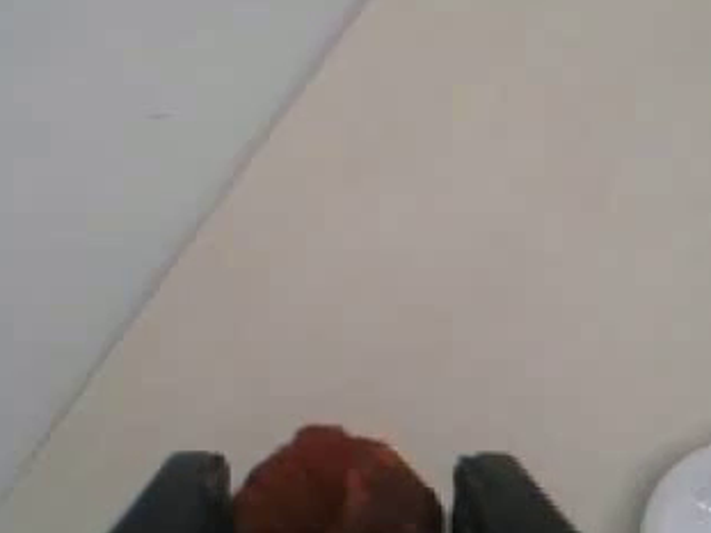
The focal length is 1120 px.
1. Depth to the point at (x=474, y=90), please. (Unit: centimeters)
29.7
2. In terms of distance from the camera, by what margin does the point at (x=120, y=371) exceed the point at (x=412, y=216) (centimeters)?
17.3
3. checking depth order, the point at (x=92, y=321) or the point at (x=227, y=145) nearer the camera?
point at (x=227, y=145)
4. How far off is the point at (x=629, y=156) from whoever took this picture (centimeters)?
25.7
